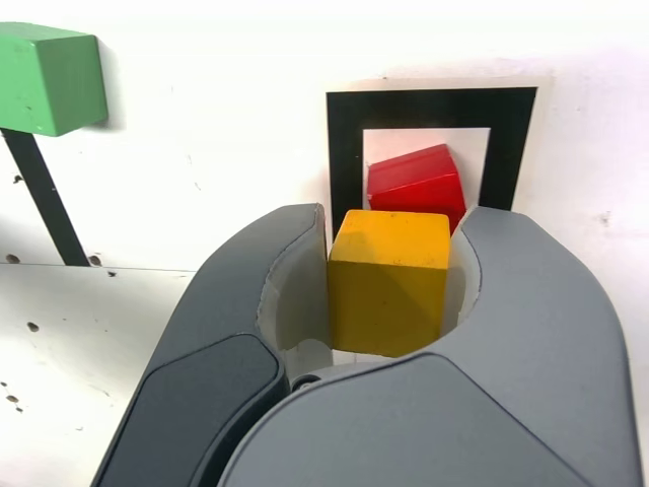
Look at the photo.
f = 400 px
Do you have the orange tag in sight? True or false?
false
How far away does the point at (142, 67) sit from the point where this was shot, in mm? Roughly is fine.
198 mm
Give me the depth of the yellow cube. [mm] Roughly is fine.
129 mm
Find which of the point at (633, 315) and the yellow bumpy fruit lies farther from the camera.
not found
